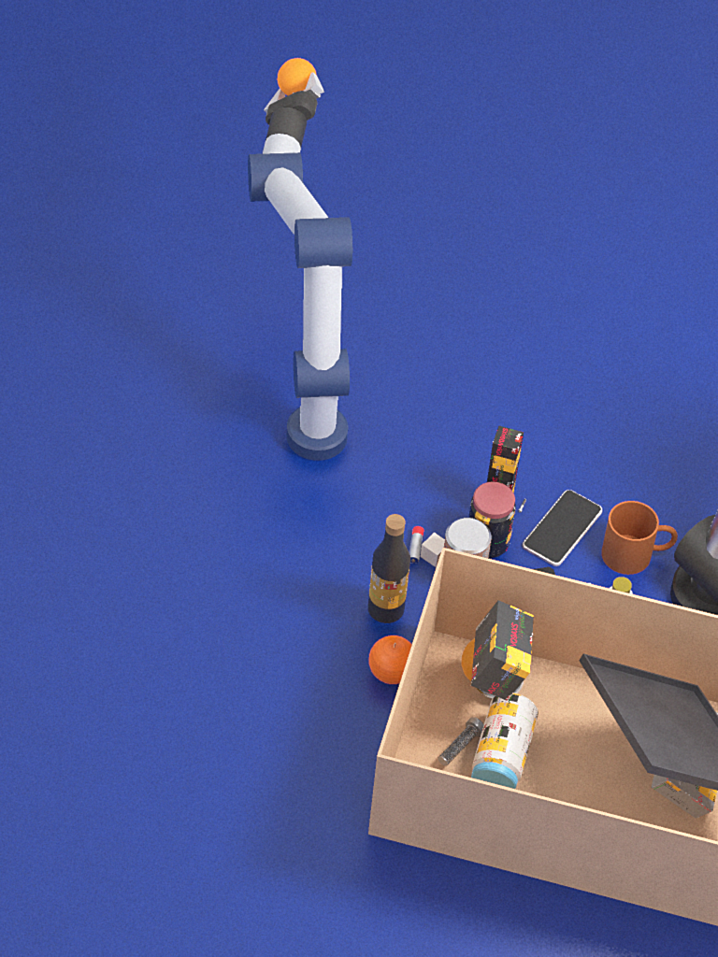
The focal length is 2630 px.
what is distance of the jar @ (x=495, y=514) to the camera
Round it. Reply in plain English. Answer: It's 4.3 m away.
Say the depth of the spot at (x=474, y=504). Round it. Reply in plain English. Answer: I'd estimate 4.3 m.
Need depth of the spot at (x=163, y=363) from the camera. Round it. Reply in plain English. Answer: It's about 4.6 m away.
